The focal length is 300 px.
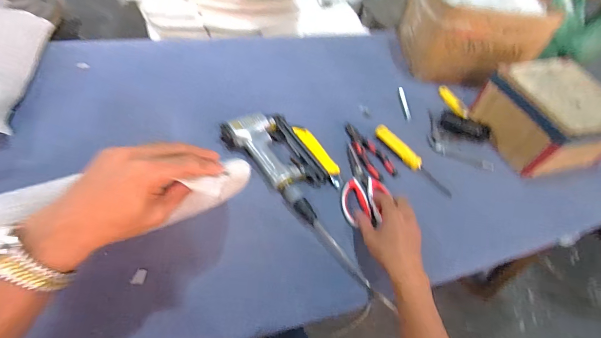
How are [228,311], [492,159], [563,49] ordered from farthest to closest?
[563,49], [492,159], [228,311]

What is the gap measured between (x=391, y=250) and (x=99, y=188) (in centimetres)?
36.0

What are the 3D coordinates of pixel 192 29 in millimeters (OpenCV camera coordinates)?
(-446, -579, 1241)

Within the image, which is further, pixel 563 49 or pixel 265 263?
pixel 563 49

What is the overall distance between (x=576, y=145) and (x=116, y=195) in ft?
2.94

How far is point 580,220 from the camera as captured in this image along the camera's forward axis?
78.1 centimetres

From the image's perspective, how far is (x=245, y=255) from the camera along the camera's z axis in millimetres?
462

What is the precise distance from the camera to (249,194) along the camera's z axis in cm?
52.3

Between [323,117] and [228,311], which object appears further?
[323,117]

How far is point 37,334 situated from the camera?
1.186 ft

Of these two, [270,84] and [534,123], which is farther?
[270,84]

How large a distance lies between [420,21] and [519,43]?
9.69 inches

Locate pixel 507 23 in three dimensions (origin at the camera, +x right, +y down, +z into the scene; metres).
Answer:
(0.464, -0.327, 0.670)

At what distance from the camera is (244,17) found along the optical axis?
1249 mm

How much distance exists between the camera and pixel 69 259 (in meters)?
0.23

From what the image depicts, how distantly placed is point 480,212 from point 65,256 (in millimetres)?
640

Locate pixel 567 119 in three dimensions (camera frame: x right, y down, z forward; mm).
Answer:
(493, -92, 552)

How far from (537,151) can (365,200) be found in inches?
14.96

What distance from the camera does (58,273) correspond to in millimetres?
232

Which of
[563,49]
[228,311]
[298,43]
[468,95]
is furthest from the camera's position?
[563,49]

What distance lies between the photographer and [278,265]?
18.31 inches

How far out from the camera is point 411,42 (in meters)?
0.83

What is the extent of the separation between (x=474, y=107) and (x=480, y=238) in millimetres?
338
